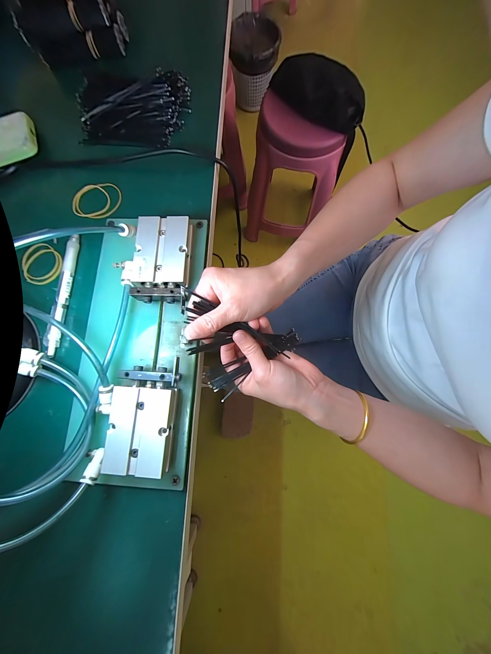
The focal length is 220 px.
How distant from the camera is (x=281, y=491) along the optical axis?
2.909 ft

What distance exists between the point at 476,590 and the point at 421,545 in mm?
226

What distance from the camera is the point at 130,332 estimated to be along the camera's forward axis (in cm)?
23.7

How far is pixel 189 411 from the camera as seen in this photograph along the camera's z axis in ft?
0.73

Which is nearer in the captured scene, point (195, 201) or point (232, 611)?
point (195, 201)

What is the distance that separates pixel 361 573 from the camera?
0.79 metres

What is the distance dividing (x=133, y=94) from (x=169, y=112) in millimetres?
48

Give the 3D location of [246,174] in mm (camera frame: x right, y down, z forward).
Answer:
(4, -682, 1004)

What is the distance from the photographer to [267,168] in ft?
2.69

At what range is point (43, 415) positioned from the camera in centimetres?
23.5

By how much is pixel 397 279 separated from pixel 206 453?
87.8 centimetres

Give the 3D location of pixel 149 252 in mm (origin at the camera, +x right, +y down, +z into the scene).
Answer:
(-100, -78, 234)

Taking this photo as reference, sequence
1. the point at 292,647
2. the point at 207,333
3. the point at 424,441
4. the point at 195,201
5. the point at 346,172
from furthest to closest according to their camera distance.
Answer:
the point at 292,647
the point at 346,172
the point at 195,201
the point at 424,441
the point at 207,333

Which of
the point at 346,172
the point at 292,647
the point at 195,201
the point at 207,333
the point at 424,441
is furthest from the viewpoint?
the point at 292,647

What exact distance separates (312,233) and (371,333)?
20.5 centimetres

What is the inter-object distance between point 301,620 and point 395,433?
1122mm

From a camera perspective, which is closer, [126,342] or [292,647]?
[126,342]

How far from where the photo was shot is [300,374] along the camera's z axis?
0.23 m

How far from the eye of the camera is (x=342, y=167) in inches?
28.54

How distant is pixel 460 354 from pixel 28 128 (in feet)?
1.78

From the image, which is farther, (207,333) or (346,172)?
(346,172)

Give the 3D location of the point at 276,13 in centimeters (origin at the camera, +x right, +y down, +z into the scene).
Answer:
(17.5, -177.7, 127.2)

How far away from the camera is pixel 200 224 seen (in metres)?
0.26
